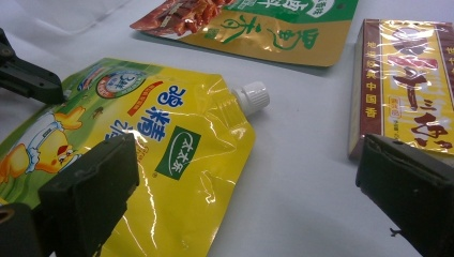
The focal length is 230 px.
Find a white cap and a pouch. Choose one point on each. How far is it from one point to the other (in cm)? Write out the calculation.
White cap: pixel (252, 97), depth: about 16.2 cm
Pouch: pixel (161, 155), depth: about 15.2 cm
Difference across the image: about 7.2 cm
Depth difference = 16.2 - 15.2 = 1.0 cm
Distance = sqrt(difference across the image^2 + depth difference^2) = sqrt(7.2^2 + 1.0^2) = 7.3 cm
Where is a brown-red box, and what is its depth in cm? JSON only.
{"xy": [407, 91], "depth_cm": 14.2}
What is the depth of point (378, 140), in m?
0.080
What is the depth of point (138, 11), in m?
0.309
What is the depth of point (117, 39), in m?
0.278
